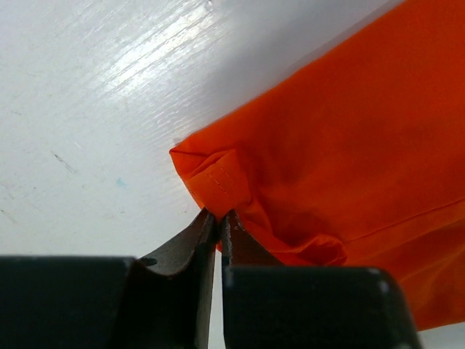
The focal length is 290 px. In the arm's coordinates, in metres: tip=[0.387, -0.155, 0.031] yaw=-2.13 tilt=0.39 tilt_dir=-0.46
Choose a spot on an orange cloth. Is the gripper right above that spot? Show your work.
Orange cloth: at (339, 167)
Going straight down, the gripper lands at: (222, 193)
Gap right in the picture ≈ 0.063 m
Gap up in the picture ≈ 0.020 m
Picture right, in the arm's axes = (cos(yaw), sin(yaw)) = (cos(-2.13), sin(-2.13)) = (-0.531, -0.848)
Picture up, in the arm's axes = (-sin(yaw), cos(yaw)) = (0.848, -0.531)
Move = gap right × picture right + gap up × picture up = 0.063 × (-0.531, -0.848) + 0.020 × (0.848, -0.531) = (-0.016, -0.064) m
New position = tip + move = (0.387, -0.155) + (-0.016, -0.064) = (0.371, -0.219) m
Length of the move = √((-0.016)² + (-0.064)²) = 0.066 m
Lined up (within 0.02 m)? 0.066 ≥ 0.02, so no
